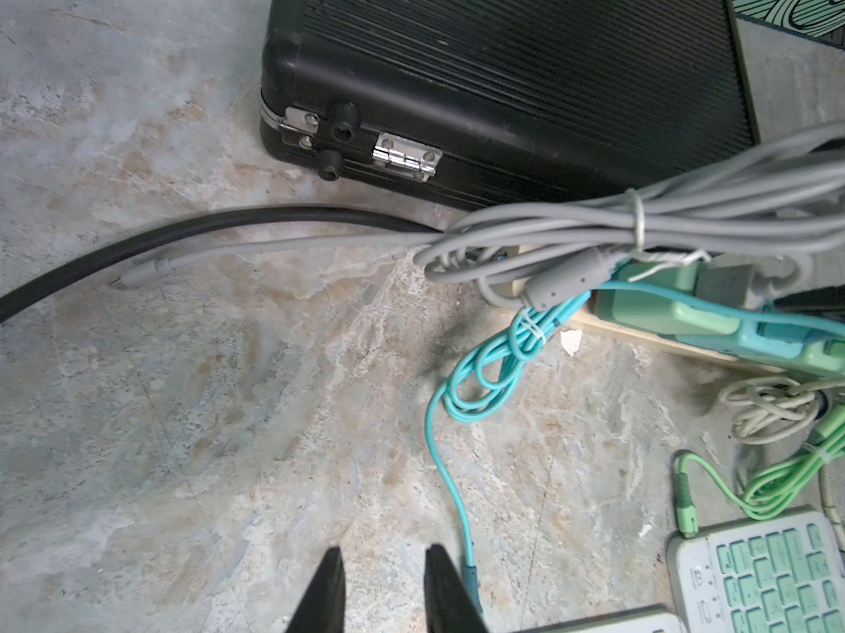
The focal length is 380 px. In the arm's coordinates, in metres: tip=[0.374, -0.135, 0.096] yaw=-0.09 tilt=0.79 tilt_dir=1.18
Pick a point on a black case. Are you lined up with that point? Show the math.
Black case: at (469, 100)
Spot straight below the gripper: (332, 510)
Error right in the image: about 0.046 m
Error up in the image: about 0.167 m
Image right, in the arm's axes = (cos(yaw), sin(yaw)) = (cos(-0.09), sin(-0.09)) = (0.996, -0.090)
Image up, in the arm's axes = (-sin(yaw), cos(yaw)) = (0.090, 0.996)
Move = error right * image right + error up * image up = 0.046 * (0.996, -0.090) + 0.167 * (0.090, 0.996) = (0.061, 0.162) m
Goal = tip + move = (0.374, -0.135) + (0.061, 0.162) = (0.435, 0.027) m
Length of the move = sqrt(0.061^2 + 0.162^2) = 0.173 m
Lined up (within 0.02 m)? 0.173 >= 0.02, so no
